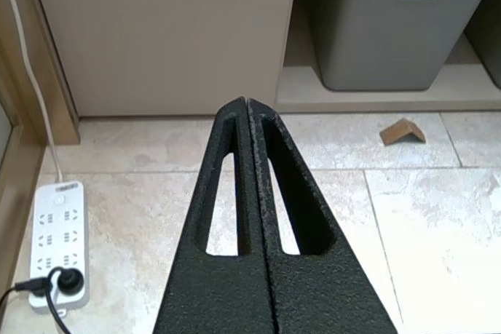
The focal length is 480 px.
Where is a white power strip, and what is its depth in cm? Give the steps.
Location: (61, 223)
Edge pixels: (31, 249), (87, 248)
Span in pixels = sqrt((87 - 31)**2 + (249 - 248)**2) = 56 px
True span ~ 9.4 cm
Depth = focal length * true span / span in pixels = 480 * 9.4 / 56 = 80.6 cm
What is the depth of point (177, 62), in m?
0.87
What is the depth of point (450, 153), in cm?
95.0
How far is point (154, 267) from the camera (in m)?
0.81
